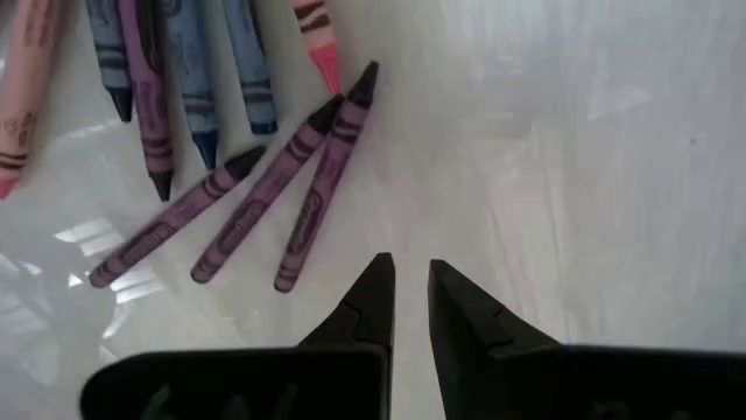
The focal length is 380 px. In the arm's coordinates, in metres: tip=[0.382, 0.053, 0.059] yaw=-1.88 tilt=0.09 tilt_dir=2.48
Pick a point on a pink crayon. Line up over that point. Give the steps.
Pink crayon: at (14, 105)
Where the gripper would land: (407, 216)
Error right in the picture: about -0.125 m
Error up in the picture: about 0.043 m
Picture right, in the arm's axes = (cos(yaw), sin(yaw)) = (cos(-1.88), sin(-1.88)) = (-0.304, -0.953)
Picture up, in the arm's axes = (-sin(yaw), cos(yaw)) = (0.953, -0.304)
Move = error right * picture right + error up * picture up = -0.125 * (-0.304, -0.953) + 0.043 * (0.953, -0.304) = (0.079, 0.106) m
Goal = tip + move = (0.382, 0.053) + (0.079, 0.106) = (0.461, 0.159) m
Length of the move = sqrt(0.079^2 + 0.106^2) = 0.132 m
Lined up before the move (within 0.02 m)? 0.132 >= 0.02, so no
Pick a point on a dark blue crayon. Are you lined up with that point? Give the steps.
Dark blue crayon: at (182, 28)
Where the gripper would land: (407, 216)
Error right in the picture: about -0.067 m
Error up in the picture: about 0.065 m
Picture right, in the arm's axes = (cos(yaw), sin(yaw)) = (cos(-1.88), sin(-1.88)) = (-0.304, -0.953)
Picture up, in the arm's axes = (-sin(yaw), cos(yaw)) = (0.953, -0.304)
Move = error right * picture right + error up * picture up = -0.067 * (-0.304, -0.953) + 0.065 * (0.953, -0.304) = (0.082, 0.044) m
Goal = tip + move = (0.382, 0.053) + (0.082, 0.044) = (0.464, 0.097) m
Length of the move = sqrt(0.082^2 + 0.044^2) = 0.093 m
Lined up (within 0.02 m)? 0.093 >= 0.02, so no
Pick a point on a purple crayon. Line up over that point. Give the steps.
Purple crayon: at (222, 181)
Where the gripper would land: (407, 216)
Error right in the picture: about -0.066 m
Error up in the picture: about 0.017 m
Picture right, in the arm's axes = (cos(yaw), sin(yaw)) = (cos(-1.88), sin(-1.88)) = (-0.304, -0.953)
Picture up, in the arm's axes = (-sin(yaw), cos(yaw)) = (0.953, -0.304)
Move = error right * picture right + error up * picture up = -0.066 * (-0.304, -0.953) + 0.017 * (0.953, -0.304) = (0.036, 0.058) m
Goal = tip + move = (0.382, 0.053) + (0.036, 0.058) = (0.418, 0.111) m
Length of the move = sqrt(0.036^2 + 0.058^2) = 0.068 m
Lined up before the move (within 0.02 m)? 0.068 >= 0.02, so no
